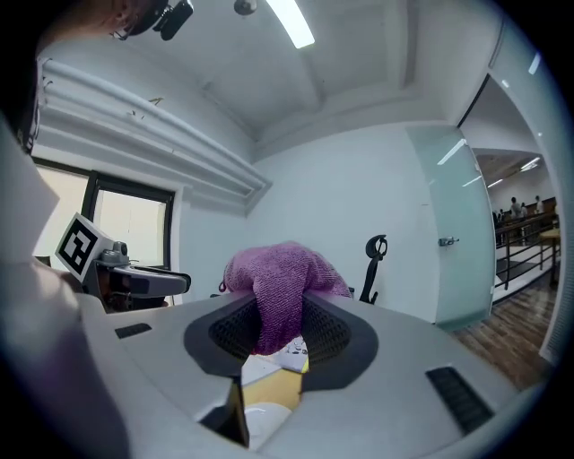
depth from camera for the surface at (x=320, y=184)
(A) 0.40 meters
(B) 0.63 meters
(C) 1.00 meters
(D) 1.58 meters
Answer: (D) 1.58 meters
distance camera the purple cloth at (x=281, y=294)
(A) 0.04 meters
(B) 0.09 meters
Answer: (B) 0.09 meters
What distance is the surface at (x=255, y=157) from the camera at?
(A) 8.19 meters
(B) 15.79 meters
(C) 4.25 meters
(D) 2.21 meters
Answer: (D) 2.21 meters
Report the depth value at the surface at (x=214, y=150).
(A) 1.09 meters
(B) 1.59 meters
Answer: (A) 1.09 meters
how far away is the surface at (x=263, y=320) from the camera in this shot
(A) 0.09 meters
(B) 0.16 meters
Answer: (A) 0.09 meters
